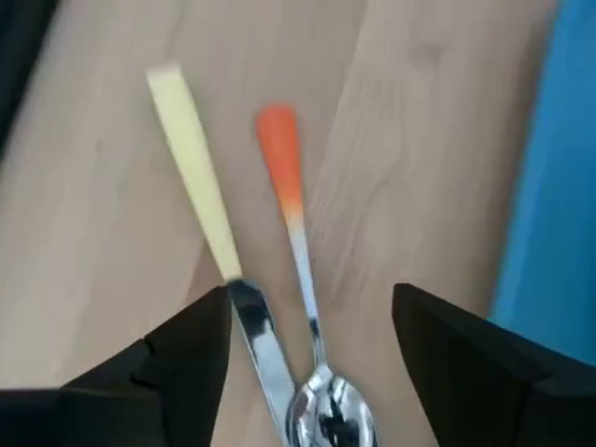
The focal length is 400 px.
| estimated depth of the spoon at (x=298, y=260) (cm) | 20.1 |
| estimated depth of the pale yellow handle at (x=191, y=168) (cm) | 19.6 |
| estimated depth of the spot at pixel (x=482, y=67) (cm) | 22.3 |
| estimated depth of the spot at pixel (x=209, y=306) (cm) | 9.0 |
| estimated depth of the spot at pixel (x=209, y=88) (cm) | 20.8 |
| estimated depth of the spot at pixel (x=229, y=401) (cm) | 19.4 |
